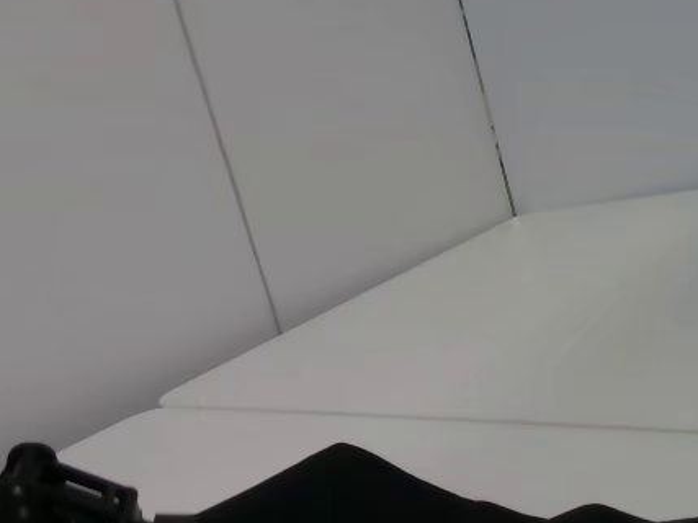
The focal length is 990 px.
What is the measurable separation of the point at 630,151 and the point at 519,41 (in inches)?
7.30

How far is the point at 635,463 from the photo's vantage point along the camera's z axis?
0.475 metres

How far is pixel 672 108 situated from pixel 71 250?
0.631 metres

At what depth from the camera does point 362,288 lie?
108.1cm

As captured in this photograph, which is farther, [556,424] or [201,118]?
[201,118]

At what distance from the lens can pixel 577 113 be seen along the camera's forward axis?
44.41 inches

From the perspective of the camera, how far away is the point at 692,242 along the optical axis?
2.851ft

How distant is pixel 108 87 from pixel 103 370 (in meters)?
0.251

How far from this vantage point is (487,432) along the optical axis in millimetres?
573

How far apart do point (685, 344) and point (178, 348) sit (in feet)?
1.613

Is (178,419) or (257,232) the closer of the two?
(178,419)

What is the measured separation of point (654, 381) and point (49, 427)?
0.523 metres

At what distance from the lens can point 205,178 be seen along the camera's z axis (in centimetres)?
96.2

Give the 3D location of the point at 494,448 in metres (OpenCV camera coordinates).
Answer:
(0.080, 0.104, 0.545)

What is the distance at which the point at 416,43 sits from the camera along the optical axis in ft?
3.746

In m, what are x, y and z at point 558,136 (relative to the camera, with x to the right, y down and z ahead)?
(0.248, -0.149, 1.158)

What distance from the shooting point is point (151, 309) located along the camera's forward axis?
3.033ft

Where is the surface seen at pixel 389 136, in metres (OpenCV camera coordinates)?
(0.046, -0.141, 1.112)

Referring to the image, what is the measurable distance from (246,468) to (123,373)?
0.299 meters

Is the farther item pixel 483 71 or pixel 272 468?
pixel 483 71

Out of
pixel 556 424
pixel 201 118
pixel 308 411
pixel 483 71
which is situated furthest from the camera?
pixel 483 71

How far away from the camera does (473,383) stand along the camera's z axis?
67.0cm

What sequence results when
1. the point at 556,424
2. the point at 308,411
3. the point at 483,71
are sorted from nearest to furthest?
the point at 556,424 → the point at 308,411 → the point at 483,71
